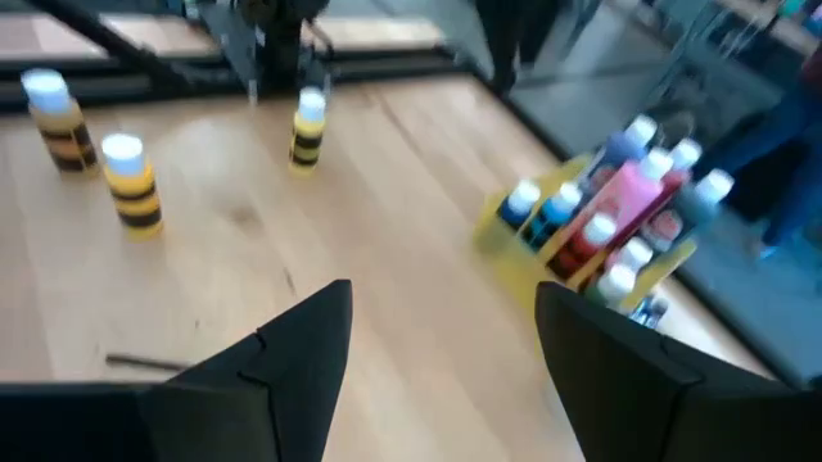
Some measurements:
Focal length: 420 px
**Question:** Held up as a printed transparency and seen from its printed side, which side of the white cap @ [44, 82] would the pink bottle @ [632, 190] be on, left or right?
**Answer:** right

**Question:** Which way, right or left in the camera's view, would the pink bottle @ [632, 190] move if kicked on the side turned toward the white cap @ [44, 82]?
**Answer:** right

**Question:** Starting a slow upward pan at the bottom of the picture, which would a viewer see before the other: the pink bottle @ [632, 190] or the white cap @ [44, 82]?
**Answer:** the pink bottle

